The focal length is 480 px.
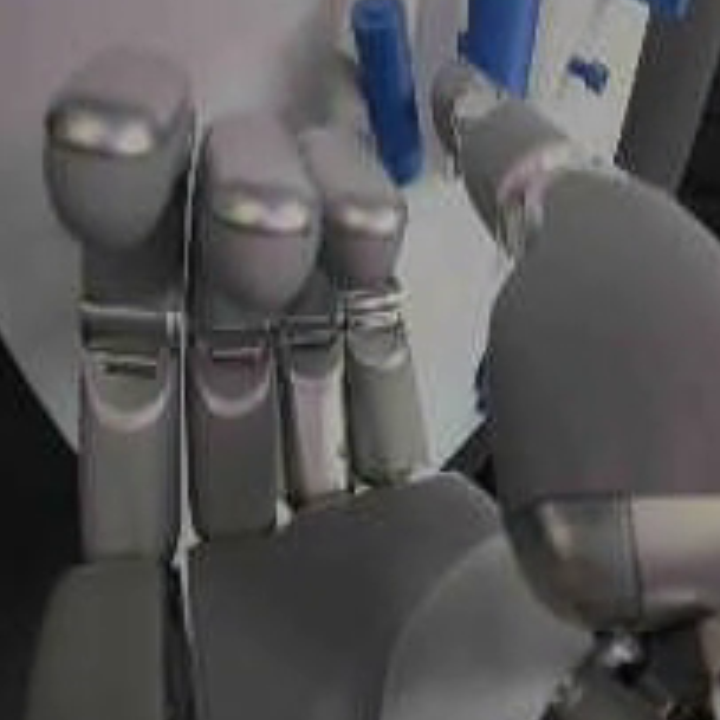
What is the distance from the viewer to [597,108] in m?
0.26

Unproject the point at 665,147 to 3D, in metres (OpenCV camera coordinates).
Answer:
(0.362, -0.187, 0.462)

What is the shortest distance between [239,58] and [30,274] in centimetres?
6.9

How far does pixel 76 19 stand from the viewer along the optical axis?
80 mm

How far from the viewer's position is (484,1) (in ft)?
0.38

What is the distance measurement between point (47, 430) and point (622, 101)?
36.0 cm

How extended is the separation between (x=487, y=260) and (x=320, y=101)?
150 millimetres

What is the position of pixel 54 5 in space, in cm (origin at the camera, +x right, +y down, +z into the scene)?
(-6.5, -5.3, 7.5)

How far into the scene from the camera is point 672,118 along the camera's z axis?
1.424 ft

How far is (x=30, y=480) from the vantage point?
136 millimetres

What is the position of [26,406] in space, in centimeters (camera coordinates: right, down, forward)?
(-9.6, 1.6, 12.2)

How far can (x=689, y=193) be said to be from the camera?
3.916ft

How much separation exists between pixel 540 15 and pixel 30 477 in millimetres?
238

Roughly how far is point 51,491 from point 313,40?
142 mm

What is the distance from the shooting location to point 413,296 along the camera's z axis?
0.22 m

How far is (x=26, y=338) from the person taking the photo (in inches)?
4.38

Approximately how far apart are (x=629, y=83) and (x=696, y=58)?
25.2 centimetres

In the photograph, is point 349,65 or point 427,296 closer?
point 349,65

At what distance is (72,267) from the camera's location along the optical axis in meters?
0.11
